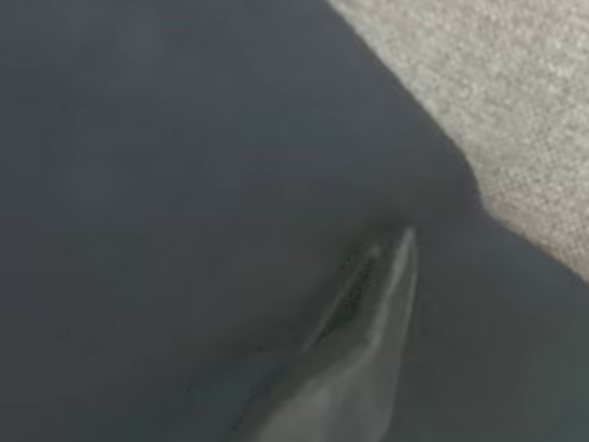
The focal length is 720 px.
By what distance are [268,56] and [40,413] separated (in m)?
0.05

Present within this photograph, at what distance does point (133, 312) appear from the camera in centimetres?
9.0

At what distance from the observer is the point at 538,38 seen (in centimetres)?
8.5

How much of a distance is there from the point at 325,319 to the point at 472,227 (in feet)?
0.07

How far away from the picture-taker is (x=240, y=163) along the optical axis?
0.09m

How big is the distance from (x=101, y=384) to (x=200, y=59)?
3.8 centimetres

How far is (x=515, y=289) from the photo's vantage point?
0.302 ft

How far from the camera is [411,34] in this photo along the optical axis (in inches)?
3.34

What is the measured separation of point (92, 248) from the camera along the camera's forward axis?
8.9 centimetres

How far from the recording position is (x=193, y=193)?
0.09 metres

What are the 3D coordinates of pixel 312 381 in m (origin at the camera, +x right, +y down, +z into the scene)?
(0.002, 0.017, 0.079)

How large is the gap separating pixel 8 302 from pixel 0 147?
0.66 inches

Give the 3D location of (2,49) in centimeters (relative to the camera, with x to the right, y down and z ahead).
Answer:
(-2.9, -1.8, 8.5)

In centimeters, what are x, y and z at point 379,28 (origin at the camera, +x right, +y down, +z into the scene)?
(1.0, -2.3, 8.5)

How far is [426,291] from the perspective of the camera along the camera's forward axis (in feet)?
0.30

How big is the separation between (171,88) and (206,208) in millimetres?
14

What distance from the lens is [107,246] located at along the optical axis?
89 millimetres
